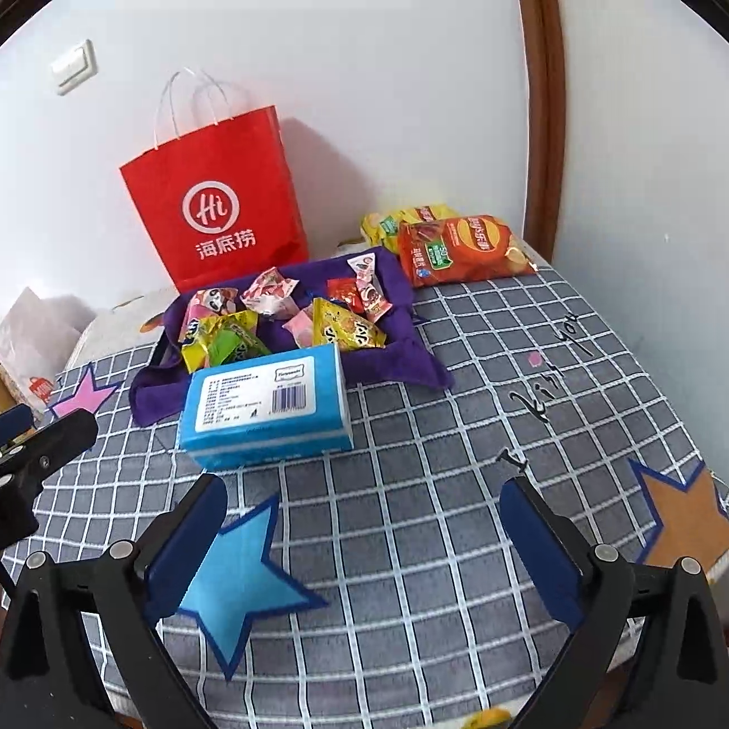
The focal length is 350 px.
### I want to know how far the orange chip bag at x=476, y=247 is from the yellow chip bag at x=336, y=325. Roughly is fine. Tell me briefly.
Just about 243mm.

### Which sits further from the lens, the orange chip bag at x=476, y=247 or the grid-patterned cloth at x=436, y=626? Tell me briefly.
The orange chip bag, it's more distant.

### Checking: how far is the yellow chip bag at x=336, y=325 from my camera right now? Roughly is fine. Tell me briefly.
Depth: 360mm.

### From this photo, how wide is the yellow chip bag at x=336, y=325? Roughly is fine. Tell me briefly.
The yellow chip bag at x=336, y=325: about 43mm.

